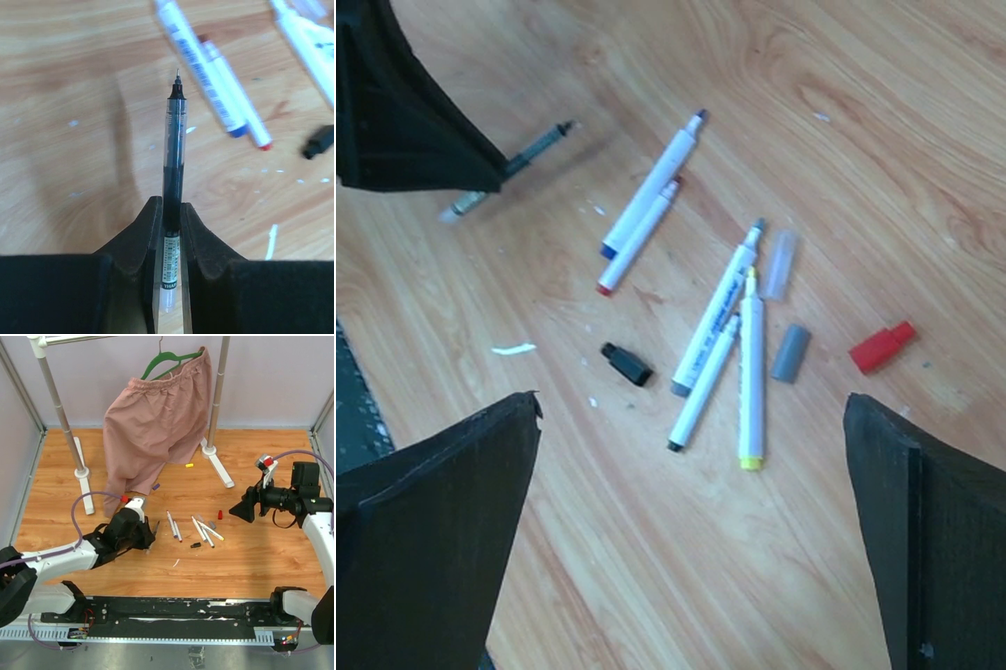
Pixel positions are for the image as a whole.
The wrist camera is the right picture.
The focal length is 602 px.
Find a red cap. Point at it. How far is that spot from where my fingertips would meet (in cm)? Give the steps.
Where the fingertips would meet: pixel (689, 410), depth ≈ 14.9 cm
Red cap: pixel (882, 346), depth ≈ 30.2 cm
Ahead = object depth − fingertip depth = 30.2 − 14.9 = 15.3 cm
Right of the fingertips ≈ 9.1 cm
Down from the fingertips ≈ -1.2 cm
Straight-line distance = √(ahead² + right² + down²) = √(15.3² + 9.1² + (-1.2)²) = 17.8 cm
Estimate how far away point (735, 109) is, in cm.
37.7
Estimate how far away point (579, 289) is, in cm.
38.5
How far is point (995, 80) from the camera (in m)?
0.33
